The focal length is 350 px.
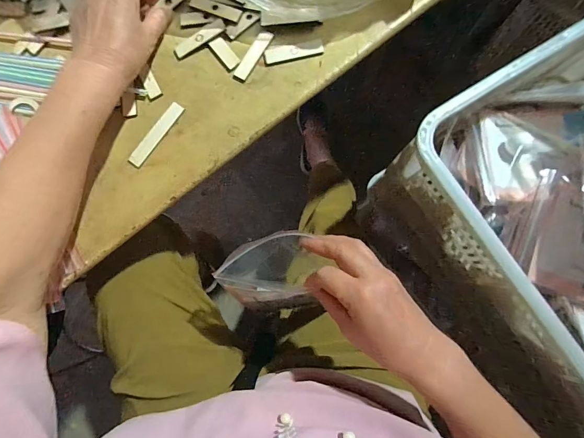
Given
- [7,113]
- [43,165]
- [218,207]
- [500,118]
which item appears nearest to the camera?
[43,165]

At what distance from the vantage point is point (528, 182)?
514 millimetres

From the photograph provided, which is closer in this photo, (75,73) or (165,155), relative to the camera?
(75,73)

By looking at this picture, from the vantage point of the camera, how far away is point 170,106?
36.2 centimetres

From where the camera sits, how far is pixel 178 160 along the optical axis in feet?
1.163

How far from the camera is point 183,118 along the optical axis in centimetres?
36.1

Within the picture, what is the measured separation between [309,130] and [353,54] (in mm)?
690

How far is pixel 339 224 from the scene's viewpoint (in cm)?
69.1

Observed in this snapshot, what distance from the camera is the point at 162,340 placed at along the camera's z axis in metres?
0.410

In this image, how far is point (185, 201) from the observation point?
1.068 meters

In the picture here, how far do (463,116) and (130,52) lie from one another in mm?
483

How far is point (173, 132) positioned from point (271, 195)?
2.471 feet

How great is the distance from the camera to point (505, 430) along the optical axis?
0.311 metres

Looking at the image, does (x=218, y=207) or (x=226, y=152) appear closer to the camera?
(x=226, y=152)

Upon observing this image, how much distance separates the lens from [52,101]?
10.76 inches

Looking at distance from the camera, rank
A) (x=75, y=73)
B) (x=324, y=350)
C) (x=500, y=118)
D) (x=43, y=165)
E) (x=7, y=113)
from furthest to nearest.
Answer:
(x=500, y=118) → (x=324, y=350) → (x=7, y=113) → (x=75, y=73) → (x=43, y=165)

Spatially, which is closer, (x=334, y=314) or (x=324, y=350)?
(x=334, y=314)

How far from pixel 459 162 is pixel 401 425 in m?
0.406

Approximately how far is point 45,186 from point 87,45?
0.449 feet

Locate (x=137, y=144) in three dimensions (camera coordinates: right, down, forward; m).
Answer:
(-0.168, -0.082, 0.360)

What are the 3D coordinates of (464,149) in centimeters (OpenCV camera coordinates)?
(25.7, -10.5, 55.3)

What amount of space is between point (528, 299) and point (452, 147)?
24.8cm

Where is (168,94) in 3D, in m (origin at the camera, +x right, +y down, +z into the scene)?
(-0.136, -0.136, 0.365)
